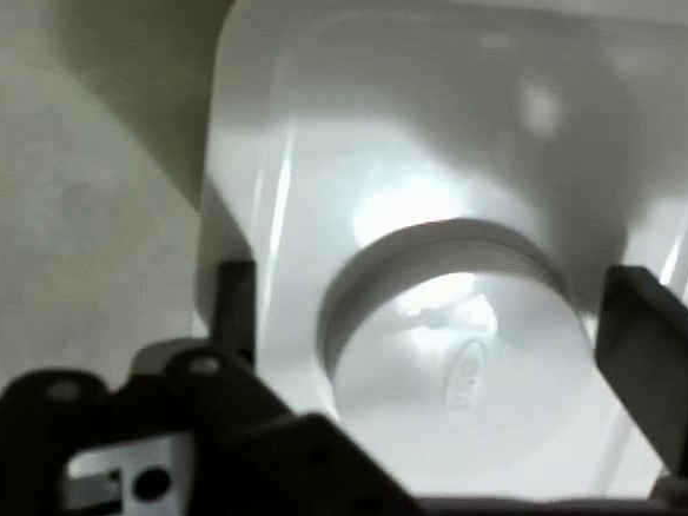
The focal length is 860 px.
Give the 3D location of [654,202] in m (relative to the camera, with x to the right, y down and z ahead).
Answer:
(0.060, -0.011, 0.172)

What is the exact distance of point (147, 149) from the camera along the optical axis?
1.051ft

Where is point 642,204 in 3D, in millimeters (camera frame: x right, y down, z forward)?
(57, -11, 172)

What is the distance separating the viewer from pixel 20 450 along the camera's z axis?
0.10m

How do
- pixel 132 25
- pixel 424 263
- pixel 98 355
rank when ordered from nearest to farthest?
pixel 424 263 → pixel 132 25 → pixel 98 355

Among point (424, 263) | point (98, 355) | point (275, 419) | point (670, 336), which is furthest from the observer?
point (98, 355)

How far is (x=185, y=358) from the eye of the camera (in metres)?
0.12

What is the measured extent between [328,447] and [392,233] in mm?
76

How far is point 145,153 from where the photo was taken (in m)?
0.32

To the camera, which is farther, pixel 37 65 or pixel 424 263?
pixel 37 65

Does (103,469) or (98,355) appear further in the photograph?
(98,355)

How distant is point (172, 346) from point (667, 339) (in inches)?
3.11

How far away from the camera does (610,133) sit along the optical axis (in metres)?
0.16

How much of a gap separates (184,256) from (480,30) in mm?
219

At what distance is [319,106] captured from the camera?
153 mm

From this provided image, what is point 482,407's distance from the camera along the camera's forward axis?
0.18 metres

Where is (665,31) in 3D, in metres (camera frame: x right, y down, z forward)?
(0.056, -0.040, 0.154)

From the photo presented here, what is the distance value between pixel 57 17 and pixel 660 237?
0.21 meters

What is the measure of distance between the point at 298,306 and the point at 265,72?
4.9 centimetres

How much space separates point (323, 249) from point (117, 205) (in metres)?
0.18

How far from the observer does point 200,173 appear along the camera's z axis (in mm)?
328

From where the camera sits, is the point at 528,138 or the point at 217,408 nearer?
the point at 217,408

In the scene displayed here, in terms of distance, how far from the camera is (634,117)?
0.532 ft
